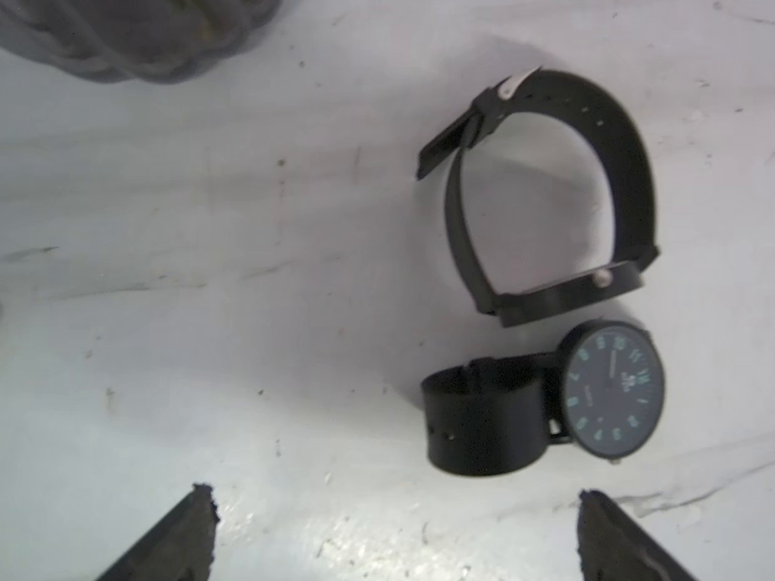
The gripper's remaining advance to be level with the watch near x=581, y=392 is 3.9 centimeters.
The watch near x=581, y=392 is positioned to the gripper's right.
